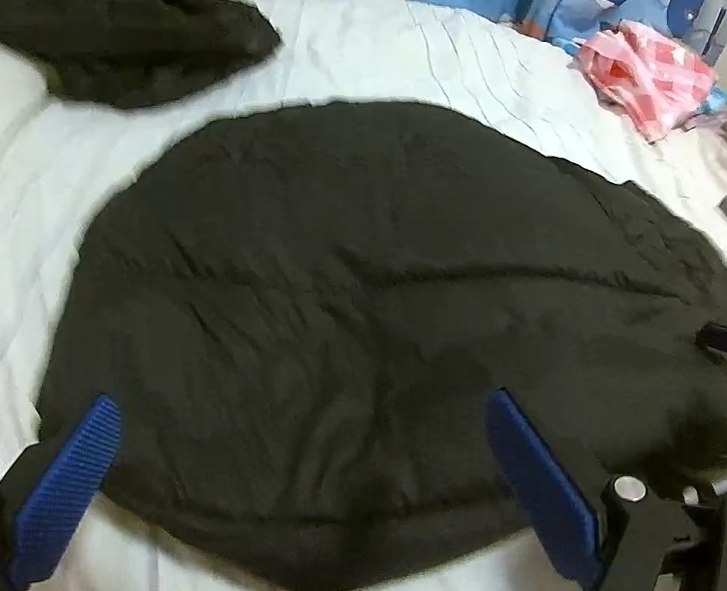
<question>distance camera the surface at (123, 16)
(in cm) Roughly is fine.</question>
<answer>Around 38 centimeters</answer>
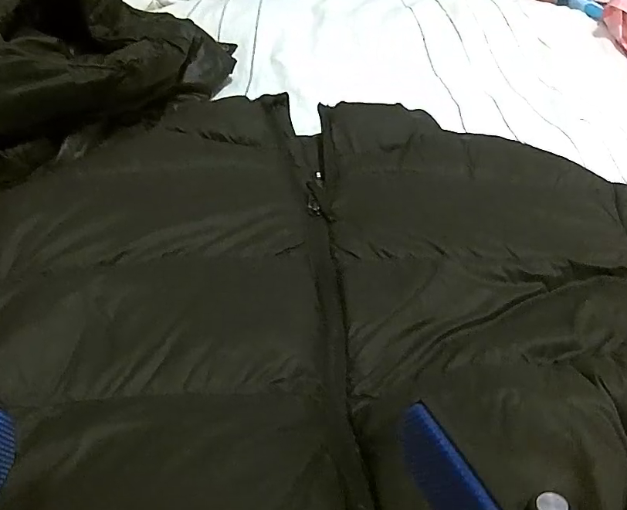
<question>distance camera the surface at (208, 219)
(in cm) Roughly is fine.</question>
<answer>Around 29 centimeters</answer>
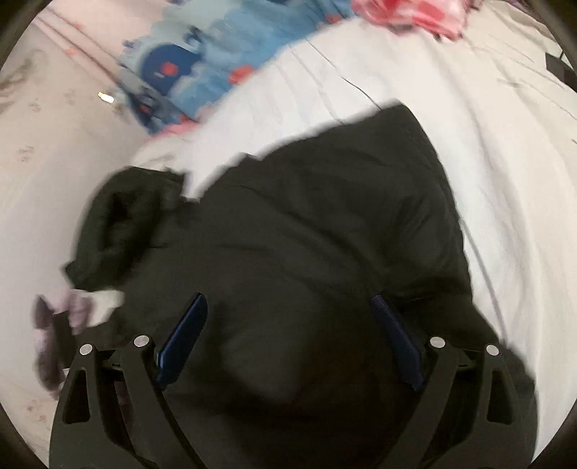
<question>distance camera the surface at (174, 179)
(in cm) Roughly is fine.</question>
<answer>Around 49 centimeters</answer>
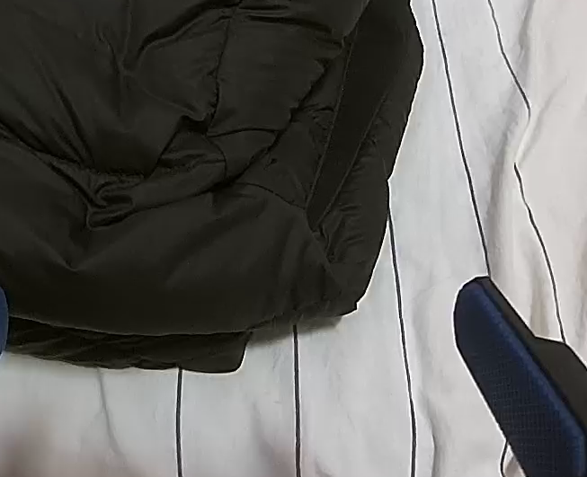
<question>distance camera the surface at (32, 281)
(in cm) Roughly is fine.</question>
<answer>Around 17 centimeters</answer>
